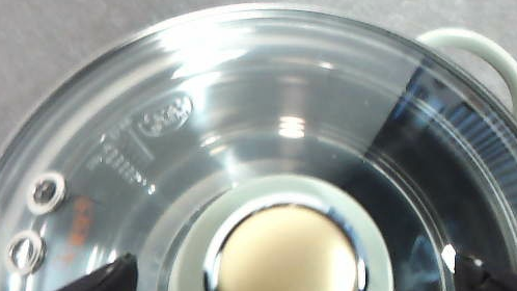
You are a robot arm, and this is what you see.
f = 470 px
> How far do I need to slide sideways to line up with the knob @ 283,280? Answer in a sentence.
My estimate is 0.3 cm left.
> As viewed from the wrist camera, by how much is the knob @ 283,280 above or below the gripper's line? Answer in a sentence.
It's 0.4 cm down.
